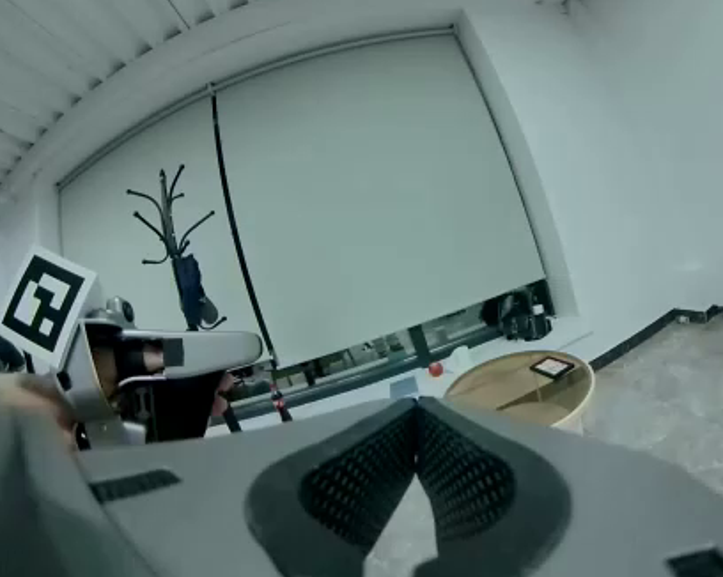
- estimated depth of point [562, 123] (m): 1.15
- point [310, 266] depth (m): 1.50
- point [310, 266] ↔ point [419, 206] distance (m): 0.69
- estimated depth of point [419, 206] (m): 1.44
